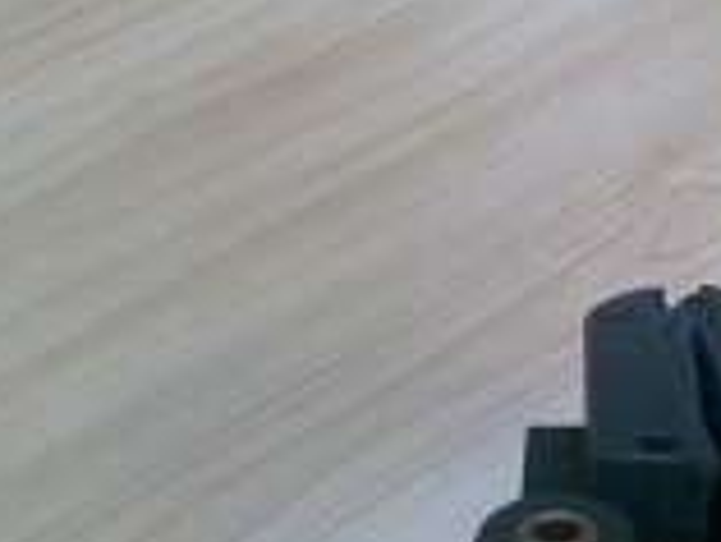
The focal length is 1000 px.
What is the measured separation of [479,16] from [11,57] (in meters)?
0.107

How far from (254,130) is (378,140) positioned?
0.027 m

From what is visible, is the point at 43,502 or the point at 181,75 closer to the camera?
the point at 43,502

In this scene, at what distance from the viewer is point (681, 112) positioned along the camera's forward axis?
223 millimetres

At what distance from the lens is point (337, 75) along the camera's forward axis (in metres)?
0.238

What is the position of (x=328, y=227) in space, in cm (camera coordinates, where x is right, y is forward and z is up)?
(-0.6, 21.8, 0.9)

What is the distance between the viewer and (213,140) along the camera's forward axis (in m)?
0.233

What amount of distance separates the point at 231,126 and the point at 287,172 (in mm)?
18

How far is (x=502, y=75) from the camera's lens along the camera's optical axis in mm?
233

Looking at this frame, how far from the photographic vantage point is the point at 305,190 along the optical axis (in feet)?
0.734

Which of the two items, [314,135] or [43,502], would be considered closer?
[43,502]

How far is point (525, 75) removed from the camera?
9.16 inches

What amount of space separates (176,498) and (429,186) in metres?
0.082

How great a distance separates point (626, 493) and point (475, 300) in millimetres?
128

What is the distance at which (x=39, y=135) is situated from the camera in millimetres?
238

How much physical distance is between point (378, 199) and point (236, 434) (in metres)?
0.058

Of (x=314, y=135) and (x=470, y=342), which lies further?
(x=314, y=135)

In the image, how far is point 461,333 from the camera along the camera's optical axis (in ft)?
0.663

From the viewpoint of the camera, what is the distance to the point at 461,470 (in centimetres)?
18.8

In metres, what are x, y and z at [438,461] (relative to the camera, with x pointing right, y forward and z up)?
(0.015, 0.189, -0.036)

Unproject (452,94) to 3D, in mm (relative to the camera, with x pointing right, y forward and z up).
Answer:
(22, 232, 41)
